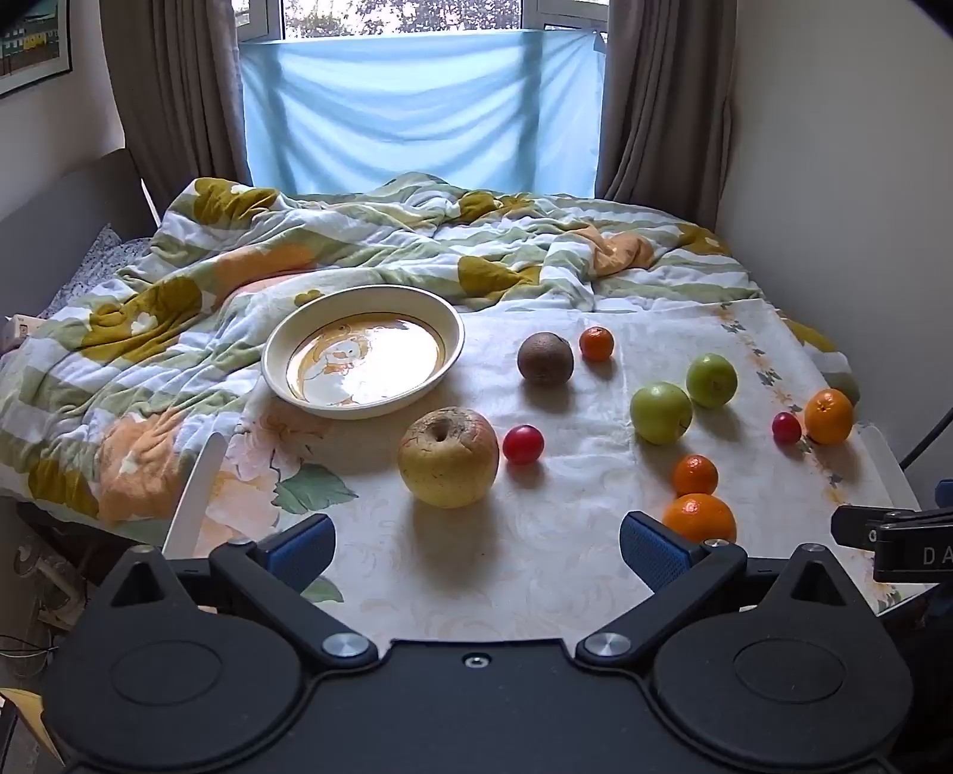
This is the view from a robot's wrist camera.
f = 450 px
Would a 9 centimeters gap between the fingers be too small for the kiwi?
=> No.
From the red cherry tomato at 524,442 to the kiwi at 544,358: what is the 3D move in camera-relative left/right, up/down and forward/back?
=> Right 2.3 centimeters / up 7.0 centimeters / forward 5.0 centimeters.
